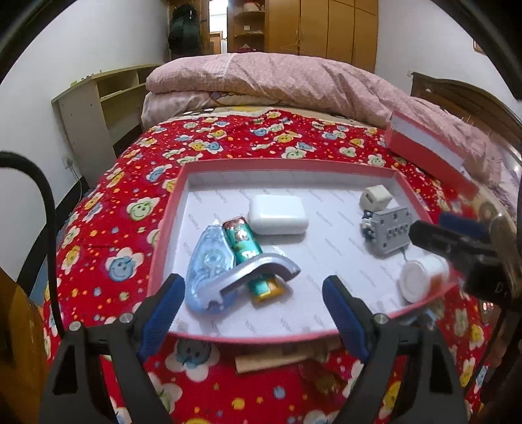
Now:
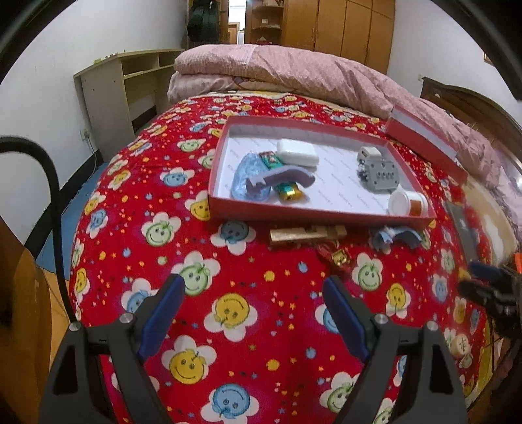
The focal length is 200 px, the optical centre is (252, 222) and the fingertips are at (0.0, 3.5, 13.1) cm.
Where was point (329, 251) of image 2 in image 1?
[314, 375]
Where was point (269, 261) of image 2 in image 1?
[238, 386]
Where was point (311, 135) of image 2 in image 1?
[298, 177]
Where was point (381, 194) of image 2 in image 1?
[392, 256]
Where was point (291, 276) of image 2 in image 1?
[264, 403]
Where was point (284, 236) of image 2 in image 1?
[254, 364]
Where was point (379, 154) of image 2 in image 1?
[388, 195]
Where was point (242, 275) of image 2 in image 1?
[206, 403]
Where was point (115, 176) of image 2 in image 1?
[68, 253]
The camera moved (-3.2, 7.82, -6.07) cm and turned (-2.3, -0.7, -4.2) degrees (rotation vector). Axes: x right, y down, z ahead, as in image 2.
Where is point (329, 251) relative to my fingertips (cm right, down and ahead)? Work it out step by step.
In image 1: (314, 375)
Lens distortion: too large to triangulate
Estimated depth ≈ 17.3 cm
Right of the camera ≈ 7.0 cm
Down from the camera ≈ 2.7 cm
Offset = (right, down, depth) - fingertips = (7.0, 2.7, 17.3) - (0.0, 3.5, 13.1) = (7.0, -0.8, 4.2) cm
Between the fingers? no
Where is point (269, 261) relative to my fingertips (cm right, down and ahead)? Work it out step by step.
In image 1: (238, 386)
Lens distortion: too large to triangulate
Estimated depth ≈ 17.1 cm
Right of the camera = (x - centre x) × depth / focal length = (269 - 252) × 17.1 / 200 = 1.5 cm
Down from the camera = (y - centre y) × depth / focal length = (261 - 222) × 17.1 / 200 = 3.3 cm
Offset = (right, down, depth) - fingertips = (1.5, 3.3, 17.1) - (0.0, 3.5, 13.1) = (1.5, -0.2, 4.0) cm
Between the fingers? no
